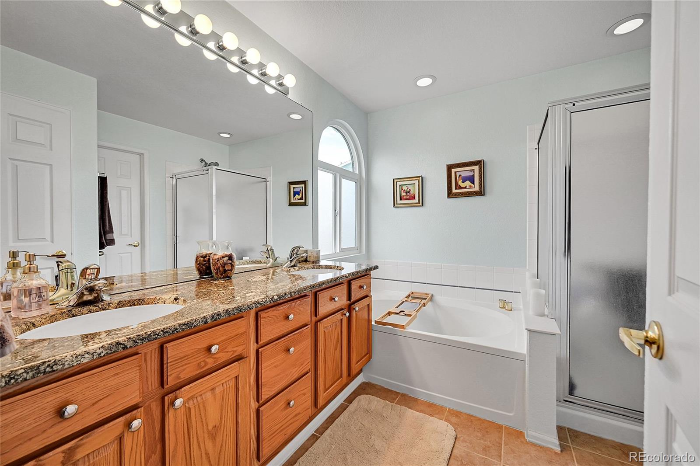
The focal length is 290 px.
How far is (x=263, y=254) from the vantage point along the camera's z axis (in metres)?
2.03

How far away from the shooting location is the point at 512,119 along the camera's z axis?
2637 millimetres

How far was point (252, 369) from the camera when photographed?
1.15 meters

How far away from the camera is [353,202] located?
132 inches

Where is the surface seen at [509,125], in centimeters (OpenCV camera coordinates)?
(144, -97, 265)

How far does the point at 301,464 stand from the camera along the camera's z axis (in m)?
1.43

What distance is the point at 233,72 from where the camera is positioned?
1.79 metres

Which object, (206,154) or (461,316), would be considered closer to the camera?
(206,154)

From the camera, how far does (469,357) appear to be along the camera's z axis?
1.86m

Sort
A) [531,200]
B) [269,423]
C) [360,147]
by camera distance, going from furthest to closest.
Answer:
1. [360,147]
2. [531,200]
3. [269,423]

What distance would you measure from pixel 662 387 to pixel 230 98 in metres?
2.09

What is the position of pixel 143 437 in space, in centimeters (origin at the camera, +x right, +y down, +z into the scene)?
(-56, 56, 80)

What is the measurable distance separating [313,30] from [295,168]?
0.93 m

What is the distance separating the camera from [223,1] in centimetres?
172

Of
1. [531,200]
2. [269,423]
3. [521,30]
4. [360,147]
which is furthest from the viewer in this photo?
[360,147]

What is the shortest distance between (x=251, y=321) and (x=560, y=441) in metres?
1.82

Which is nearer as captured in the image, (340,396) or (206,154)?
(206,154)

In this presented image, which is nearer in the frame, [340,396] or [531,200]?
[340,396]

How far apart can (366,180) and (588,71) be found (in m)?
2.12

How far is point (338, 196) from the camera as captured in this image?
3086 mm

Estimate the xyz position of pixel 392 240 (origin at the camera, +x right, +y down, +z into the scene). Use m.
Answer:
(0.47, 0.08, 3.28)

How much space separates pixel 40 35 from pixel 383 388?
2514 mm

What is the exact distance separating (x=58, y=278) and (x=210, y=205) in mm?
716
